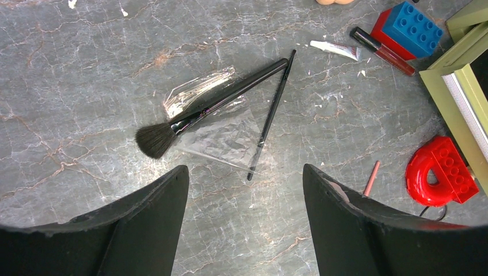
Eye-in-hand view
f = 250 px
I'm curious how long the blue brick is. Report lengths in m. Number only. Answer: 0.067
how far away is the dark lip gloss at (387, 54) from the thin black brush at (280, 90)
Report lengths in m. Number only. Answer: 0.145
